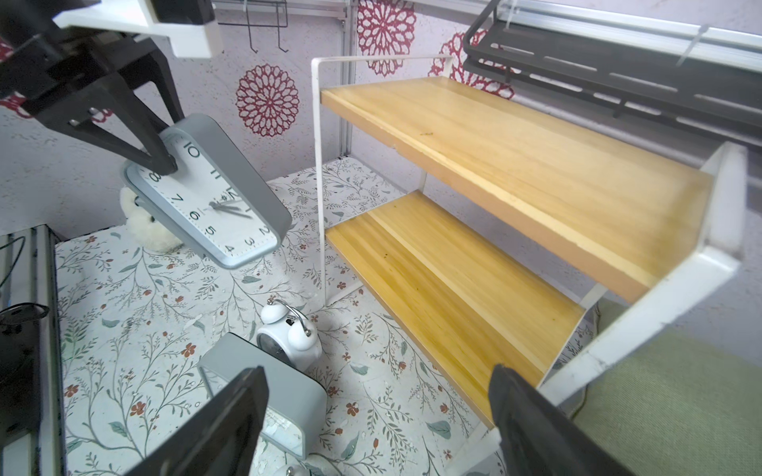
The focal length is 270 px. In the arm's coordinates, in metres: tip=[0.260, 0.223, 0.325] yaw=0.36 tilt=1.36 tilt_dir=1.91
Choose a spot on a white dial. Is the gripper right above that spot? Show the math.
White dial: at (210, 197)
Spot straight below the gripper: below the image
Offset right in the image ≈ -0.165 m
Offset up in the image ≈ 0.185 m
Image right, in the arm's axes = (cos(yaw), sin(yaw)) = (cos(0.36), sin(0.36)) = (0.936, 0.352)
Image up, in the arm's axes = (-sin(yaw), cos(yaw)) = (-0.352, 0.936)
Move = offset right × image right + offset up × image up = -0.165 × (0.936, 0.352) + 0.185 × (-0.352, 0.936) = (-0.220, 0.115) m
Target = tip + move = (0.260, 0.223) + (-0.220, 0.115) = (0.040, 0.338) m
Distance to move = √((-0.220)² + 0.115²) = 0.248 m
Lined up (within 0.02 m)? 0.248 ≥ 0.02, so no
